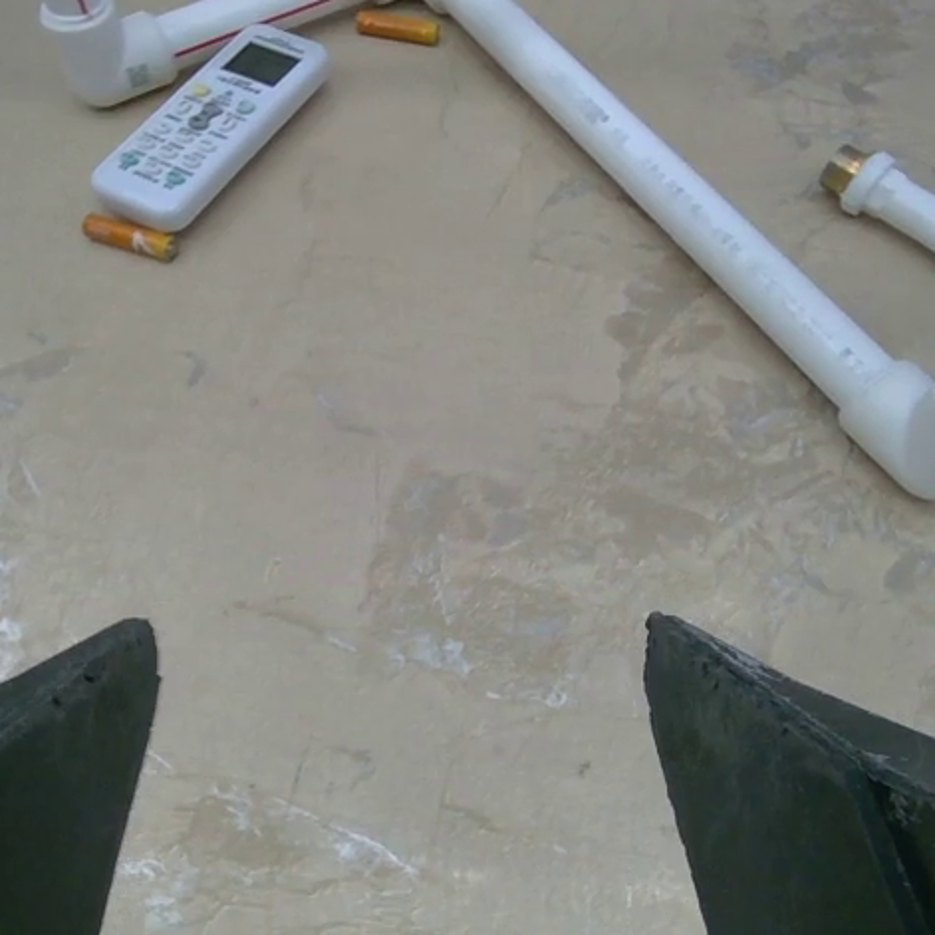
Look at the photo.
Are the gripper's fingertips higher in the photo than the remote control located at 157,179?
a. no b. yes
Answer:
a
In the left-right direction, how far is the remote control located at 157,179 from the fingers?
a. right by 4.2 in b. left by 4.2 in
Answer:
b
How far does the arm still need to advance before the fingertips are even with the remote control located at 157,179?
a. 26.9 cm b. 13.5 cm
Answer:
a
